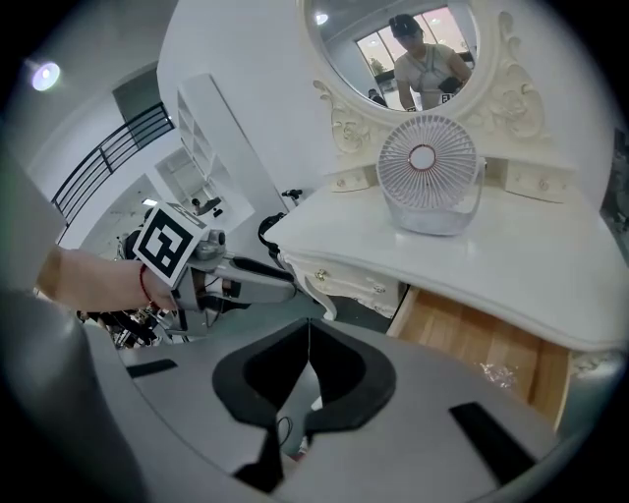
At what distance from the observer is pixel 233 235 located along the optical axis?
3.331 feet

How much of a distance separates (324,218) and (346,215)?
0.071 meters

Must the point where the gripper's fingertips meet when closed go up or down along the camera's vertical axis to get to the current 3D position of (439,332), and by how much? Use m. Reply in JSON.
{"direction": "down", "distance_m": 0.104}

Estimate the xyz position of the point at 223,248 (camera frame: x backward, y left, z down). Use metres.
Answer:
(-0.189, 0.122, 0.000)

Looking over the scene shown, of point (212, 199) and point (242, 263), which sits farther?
point (212, 199)

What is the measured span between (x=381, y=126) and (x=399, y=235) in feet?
1.236

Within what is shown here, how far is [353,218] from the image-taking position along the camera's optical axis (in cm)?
36.2

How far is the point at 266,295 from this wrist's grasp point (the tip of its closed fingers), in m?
0.074

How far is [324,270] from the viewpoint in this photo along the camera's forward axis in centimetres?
39.7

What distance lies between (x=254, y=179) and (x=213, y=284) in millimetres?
1080

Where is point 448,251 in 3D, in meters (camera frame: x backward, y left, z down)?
(-0.175, -0.206, 0.006)

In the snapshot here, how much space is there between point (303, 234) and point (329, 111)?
0.480 m

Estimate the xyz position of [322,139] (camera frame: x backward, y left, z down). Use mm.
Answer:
(-553, -51, -469)

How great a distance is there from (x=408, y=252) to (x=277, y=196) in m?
1.124

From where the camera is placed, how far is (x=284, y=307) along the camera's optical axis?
1270mm

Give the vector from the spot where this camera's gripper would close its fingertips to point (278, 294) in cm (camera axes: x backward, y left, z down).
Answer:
(-6.6, 3.2, 0.3)

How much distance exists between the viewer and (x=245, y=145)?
90.4 centimetres

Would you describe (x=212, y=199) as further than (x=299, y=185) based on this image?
Yes

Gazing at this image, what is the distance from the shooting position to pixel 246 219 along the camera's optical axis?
1.050 m

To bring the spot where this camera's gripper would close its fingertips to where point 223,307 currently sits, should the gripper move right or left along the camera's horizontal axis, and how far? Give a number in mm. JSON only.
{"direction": "left", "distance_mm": 101}

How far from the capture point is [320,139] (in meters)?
0.560

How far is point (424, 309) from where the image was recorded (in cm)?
24.5

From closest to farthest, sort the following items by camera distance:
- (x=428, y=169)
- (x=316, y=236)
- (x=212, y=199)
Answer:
(x=428, y=169), (x=316, y=236), (x=212, y=199)

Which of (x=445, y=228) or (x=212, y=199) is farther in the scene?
(x=212, y=199)

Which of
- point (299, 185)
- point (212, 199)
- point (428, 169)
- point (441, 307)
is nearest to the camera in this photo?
point (428, 169)

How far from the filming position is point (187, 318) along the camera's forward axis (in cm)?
14.0

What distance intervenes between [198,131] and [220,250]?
4.318 ft
